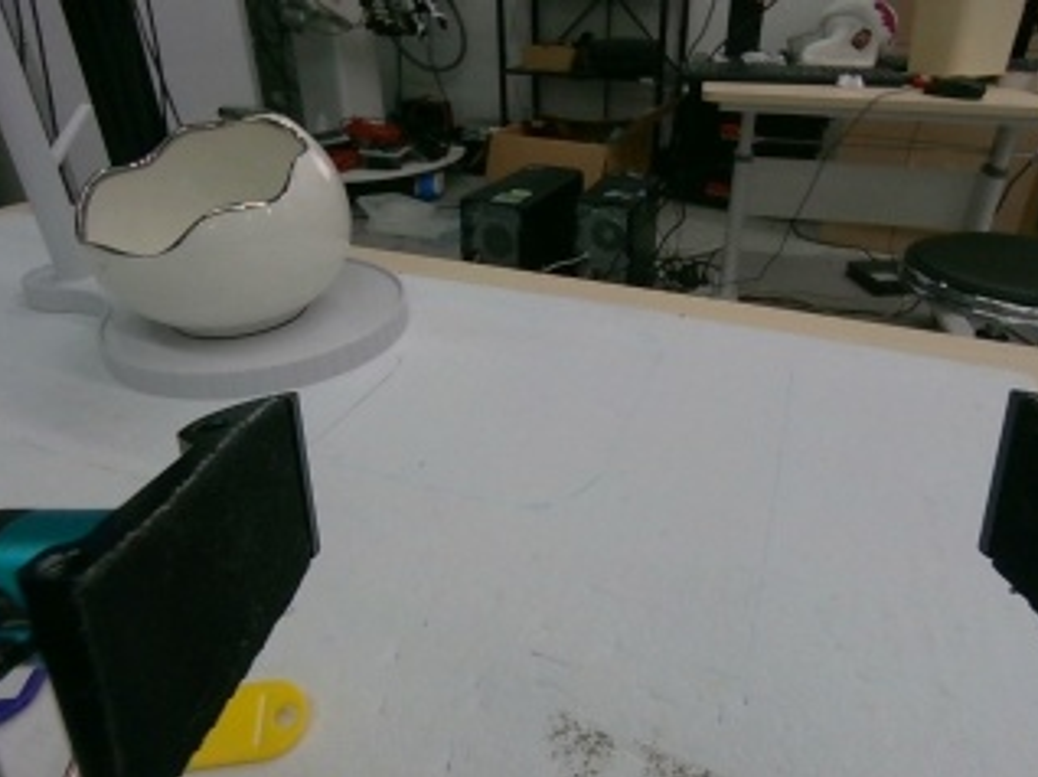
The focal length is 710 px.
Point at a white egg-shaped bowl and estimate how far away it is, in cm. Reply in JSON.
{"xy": [213, 223], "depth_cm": 32.4}
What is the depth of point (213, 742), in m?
0.192
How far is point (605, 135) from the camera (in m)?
2.674
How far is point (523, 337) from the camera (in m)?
0.414
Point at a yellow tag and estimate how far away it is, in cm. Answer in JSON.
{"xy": [262, 726], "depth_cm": 19.6}
